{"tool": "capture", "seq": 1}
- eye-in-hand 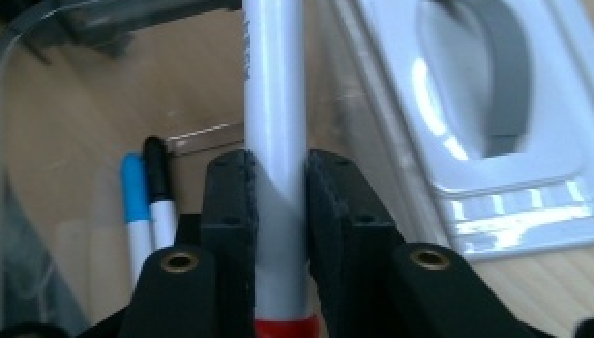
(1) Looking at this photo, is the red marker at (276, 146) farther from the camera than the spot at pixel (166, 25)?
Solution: no
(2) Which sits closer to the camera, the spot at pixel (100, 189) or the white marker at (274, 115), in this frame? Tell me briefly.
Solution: The white marker at (274, 115) is the nearer one.
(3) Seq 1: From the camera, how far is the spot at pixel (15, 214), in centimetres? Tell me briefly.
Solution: Looks like 17.3 cm.
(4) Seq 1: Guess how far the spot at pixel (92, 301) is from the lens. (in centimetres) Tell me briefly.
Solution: Roughly 26.9 cm.
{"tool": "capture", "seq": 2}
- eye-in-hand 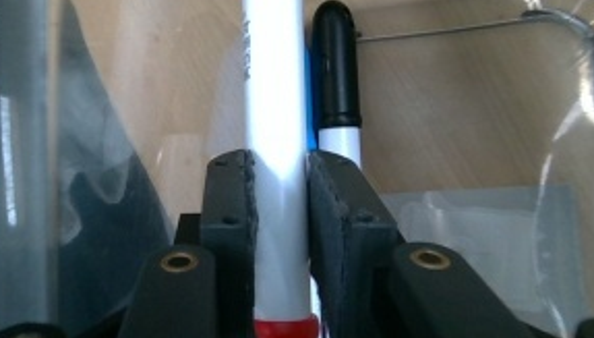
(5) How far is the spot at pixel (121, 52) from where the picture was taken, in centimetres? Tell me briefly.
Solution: 19.2 cm from the camera.
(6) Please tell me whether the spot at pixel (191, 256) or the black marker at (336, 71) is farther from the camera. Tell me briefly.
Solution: That's the black marker at (336, 71).
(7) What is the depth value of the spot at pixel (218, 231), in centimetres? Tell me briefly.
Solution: Estimated at 7.8 cm.
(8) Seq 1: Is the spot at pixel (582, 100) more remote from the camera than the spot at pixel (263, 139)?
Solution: yes
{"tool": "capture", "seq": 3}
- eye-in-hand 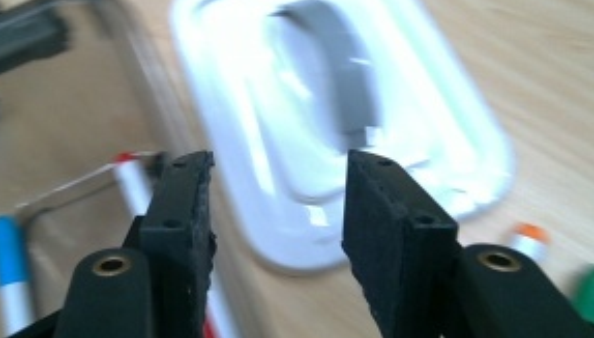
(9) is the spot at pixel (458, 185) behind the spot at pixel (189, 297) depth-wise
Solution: yes
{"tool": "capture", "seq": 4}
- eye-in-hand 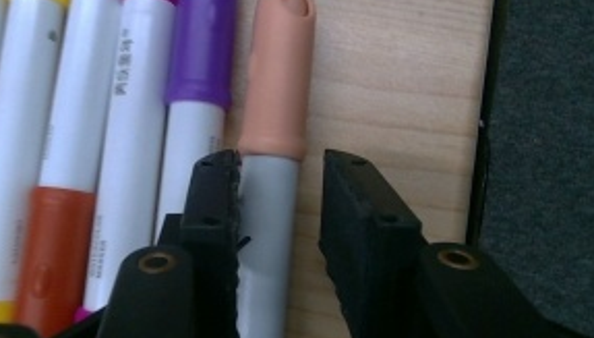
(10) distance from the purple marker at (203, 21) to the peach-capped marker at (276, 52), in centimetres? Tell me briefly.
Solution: roughly 2.2 cm
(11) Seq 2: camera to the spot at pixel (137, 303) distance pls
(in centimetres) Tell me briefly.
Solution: The depth is 6.2 cm.
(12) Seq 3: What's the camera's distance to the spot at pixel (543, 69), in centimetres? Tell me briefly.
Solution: Approximately 31.7 cm.
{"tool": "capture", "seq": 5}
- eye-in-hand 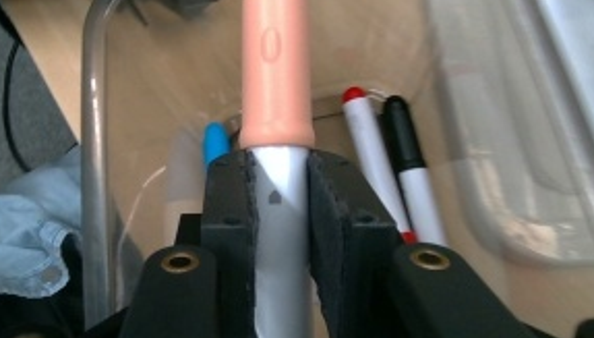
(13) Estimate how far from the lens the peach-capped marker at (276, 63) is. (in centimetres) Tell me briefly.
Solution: Approximately 10.9 cm.
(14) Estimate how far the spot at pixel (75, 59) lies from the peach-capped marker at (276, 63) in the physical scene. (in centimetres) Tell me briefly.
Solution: It comes to 26.3 cm.
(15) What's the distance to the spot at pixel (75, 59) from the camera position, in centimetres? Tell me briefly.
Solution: The camera is 31.1 cm from the spot at pixel (75, 59).
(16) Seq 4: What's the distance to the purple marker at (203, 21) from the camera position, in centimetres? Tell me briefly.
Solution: That's 11.3 cm.
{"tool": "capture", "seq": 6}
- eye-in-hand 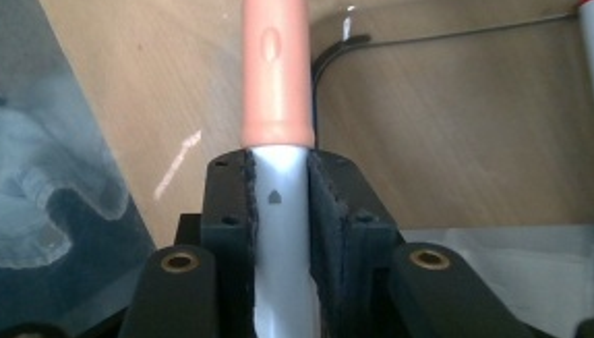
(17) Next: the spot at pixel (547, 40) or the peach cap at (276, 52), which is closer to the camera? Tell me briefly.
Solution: The peach cap at (276, 52) is nearer.
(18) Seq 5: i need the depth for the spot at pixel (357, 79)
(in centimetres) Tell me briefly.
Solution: 29.5 cm, roughly.
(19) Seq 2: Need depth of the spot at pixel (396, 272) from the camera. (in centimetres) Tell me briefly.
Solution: Roughly 7.5 cm.
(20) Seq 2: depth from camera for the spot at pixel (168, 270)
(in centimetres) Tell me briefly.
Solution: It's 6.9 cm away.
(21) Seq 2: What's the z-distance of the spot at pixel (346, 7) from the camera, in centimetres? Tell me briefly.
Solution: About 18.0 cm from the camera.
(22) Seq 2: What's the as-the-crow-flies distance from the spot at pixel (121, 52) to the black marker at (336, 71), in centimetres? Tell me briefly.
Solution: About 10.0 cm apart.
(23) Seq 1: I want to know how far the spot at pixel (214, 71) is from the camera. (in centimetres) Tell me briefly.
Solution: Looks like 32.4 cm.
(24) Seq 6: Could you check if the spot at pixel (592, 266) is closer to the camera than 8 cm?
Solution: no
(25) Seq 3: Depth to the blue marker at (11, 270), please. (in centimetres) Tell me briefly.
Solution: Maybe 25.1 cm.
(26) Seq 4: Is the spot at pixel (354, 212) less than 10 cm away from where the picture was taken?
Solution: yes
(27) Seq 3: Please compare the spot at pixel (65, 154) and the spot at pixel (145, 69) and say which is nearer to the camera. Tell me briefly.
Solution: The spot at pixel (145, 69) is closer to the camera.
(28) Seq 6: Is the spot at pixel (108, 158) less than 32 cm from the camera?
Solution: yes
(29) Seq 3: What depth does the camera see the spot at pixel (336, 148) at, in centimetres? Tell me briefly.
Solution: About 28.7 cm.
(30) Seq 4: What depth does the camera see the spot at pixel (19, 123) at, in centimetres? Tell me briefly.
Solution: Maybe 11.0 cm.
